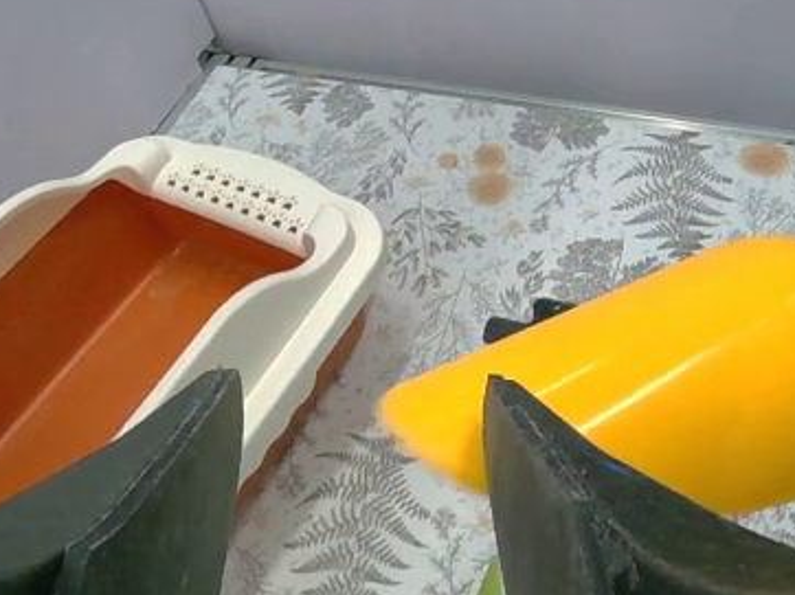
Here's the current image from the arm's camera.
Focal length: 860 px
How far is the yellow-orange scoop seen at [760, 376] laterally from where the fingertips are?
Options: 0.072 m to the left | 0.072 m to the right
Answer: 0.072 m to the right
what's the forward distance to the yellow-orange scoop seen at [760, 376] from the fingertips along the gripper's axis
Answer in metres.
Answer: 0.006 m
